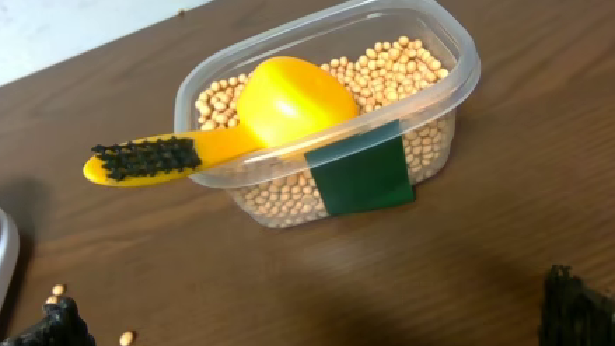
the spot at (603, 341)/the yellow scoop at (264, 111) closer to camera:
spot at (603, 341)
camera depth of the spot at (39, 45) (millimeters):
538
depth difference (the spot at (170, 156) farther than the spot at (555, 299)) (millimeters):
80
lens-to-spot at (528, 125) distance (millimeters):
272
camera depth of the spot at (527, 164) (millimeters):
253
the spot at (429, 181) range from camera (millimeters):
264
